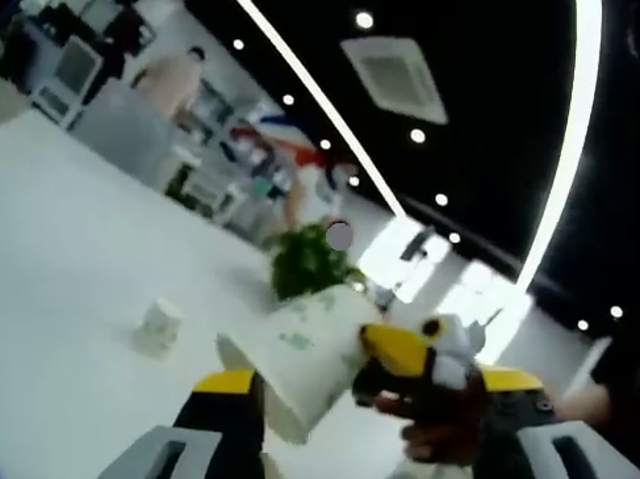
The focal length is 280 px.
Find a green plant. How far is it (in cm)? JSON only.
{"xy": [306, 263], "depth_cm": 78.5}
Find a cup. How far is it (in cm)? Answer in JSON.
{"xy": [306, 353], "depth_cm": 12.4}
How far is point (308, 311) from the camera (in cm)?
14.6
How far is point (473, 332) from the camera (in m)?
0.268
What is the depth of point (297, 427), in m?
0.109
